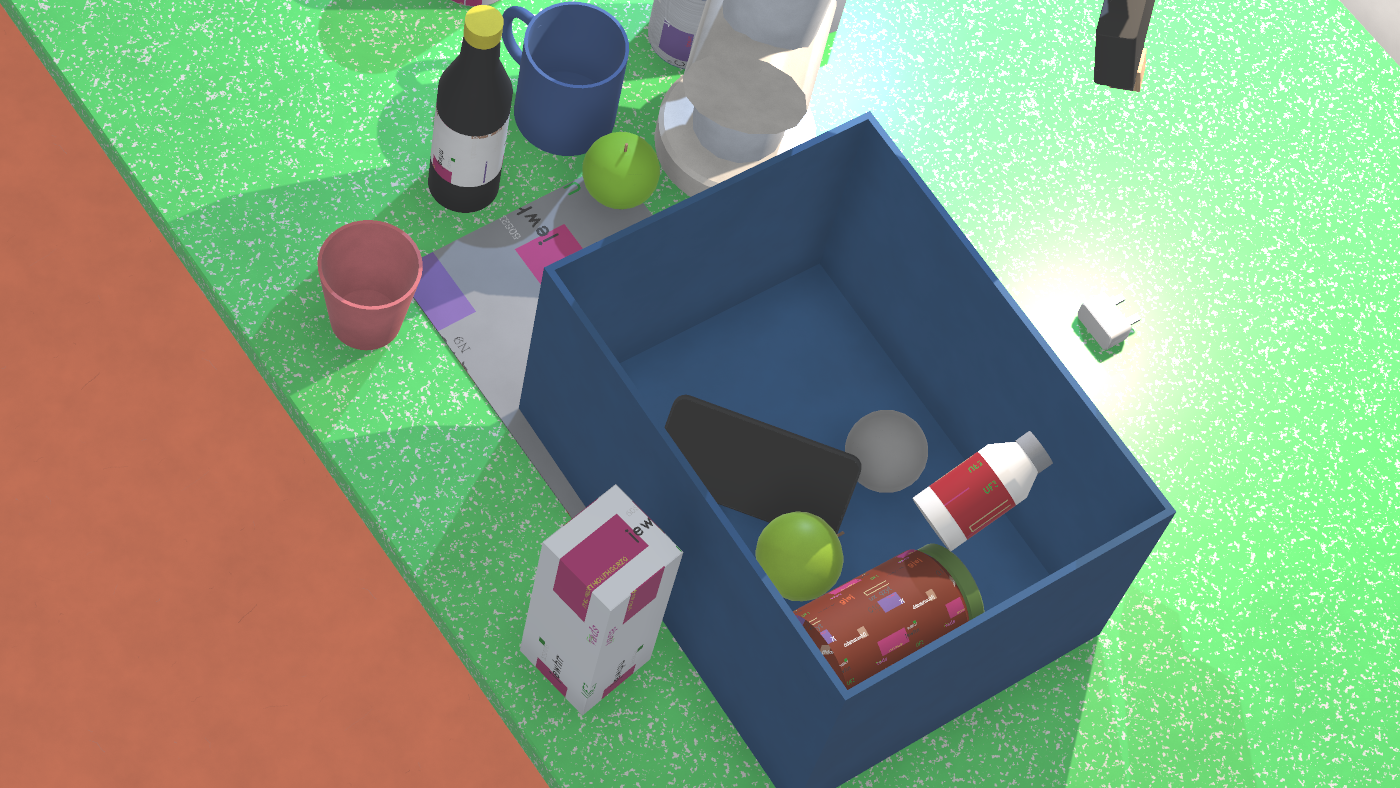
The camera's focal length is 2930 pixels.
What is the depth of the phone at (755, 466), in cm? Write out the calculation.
Real size: about 7.6 cm
Opposite edges: (739, 511), (771, 425)
Size in pixels = sqrt((771 - 739)^2 + (511 - 425)^2) = 92 px
Depth = focal length * real size / size in pixels = 2930 * 7.6 / 92 = 242.0 cm
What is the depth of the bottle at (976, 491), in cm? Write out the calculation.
Real size: about 10.3 cm
Opposite edges: (930, 525), (1042, 446)
Size in pixels = sqrt((1042 - 930)^2 + (525 - 446)^2) = 137 px
Depth = focal length * real size / size in pixels = 2930 * 10.3 / 137 = 220.3 cm
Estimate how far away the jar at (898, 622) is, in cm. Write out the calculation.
Real size: about 7.0 cm
Opposite edges: (869, 570), (915, 651)
Size in pixels = sqrt((915 - 869)^2 + (651 - 570)^2) = 93 px
Depth = focal length * real size / size in pixels = 2930 * 7.0 / 93 = 220.5 cm
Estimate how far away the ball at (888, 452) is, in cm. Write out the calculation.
Real size: about 6.5 cm
Opposite edges: (871, 412), (904, 487)
Size in pixels = sqrt((904 - 871)^2 + (487 - 412)^2) = 82 px
Depth = focal length * real size / size in pixels = 2930 * 6.5 / 82 = 232.3 cm
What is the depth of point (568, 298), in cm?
216.6
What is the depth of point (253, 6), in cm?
252.1
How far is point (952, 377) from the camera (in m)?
2.352
